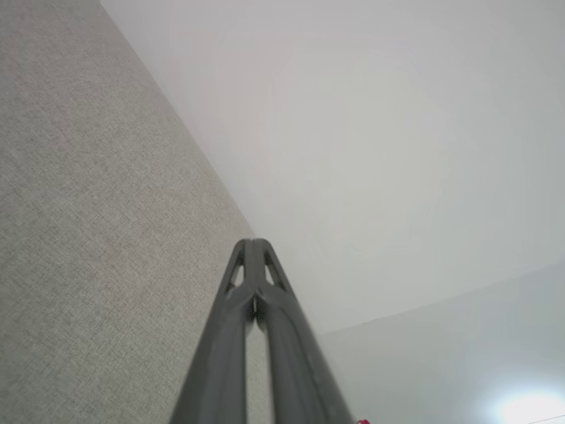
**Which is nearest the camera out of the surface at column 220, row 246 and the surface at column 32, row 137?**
surface at column 32, row 137

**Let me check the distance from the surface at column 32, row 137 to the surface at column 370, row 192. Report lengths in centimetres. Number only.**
57.1

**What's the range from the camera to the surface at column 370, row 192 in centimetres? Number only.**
62.6

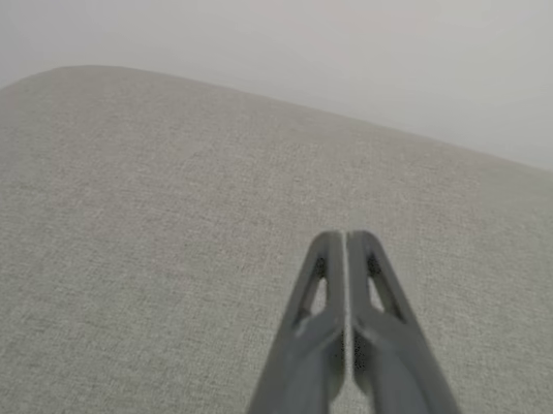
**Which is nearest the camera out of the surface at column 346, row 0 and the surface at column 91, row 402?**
surface at column 91, row 402

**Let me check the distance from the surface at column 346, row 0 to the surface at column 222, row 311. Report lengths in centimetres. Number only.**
44.6

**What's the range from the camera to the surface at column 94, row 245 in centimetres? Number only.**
29.5

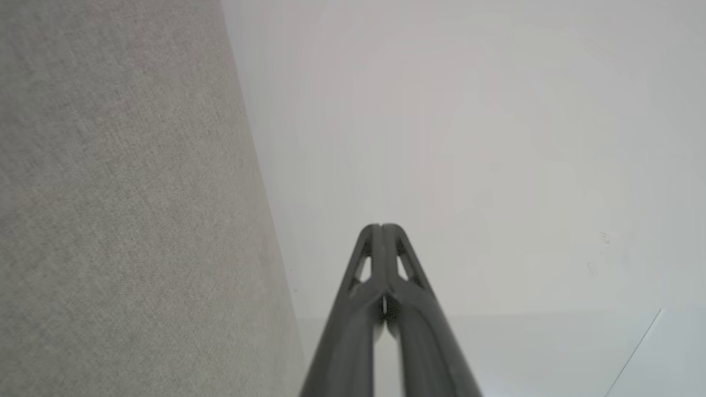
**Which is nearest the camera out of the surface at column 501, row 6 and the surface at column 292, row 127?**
surface at column 501, row 6

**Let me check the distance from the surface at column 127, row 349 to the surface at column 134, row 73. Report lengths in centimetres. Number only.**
15.6

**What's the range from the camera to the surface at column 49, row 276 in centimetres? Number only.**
16.2

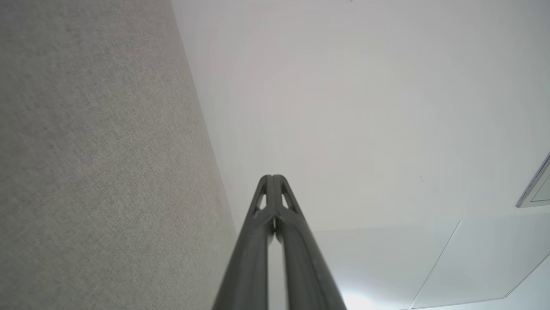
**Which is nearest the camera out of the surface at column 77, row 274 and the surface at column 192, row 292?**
surface at column 77, row 274

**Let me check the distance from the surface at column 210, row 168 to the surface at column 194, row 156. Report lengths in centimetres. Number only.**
7.0

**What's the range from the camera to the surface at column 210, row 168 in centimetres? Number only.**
39.9

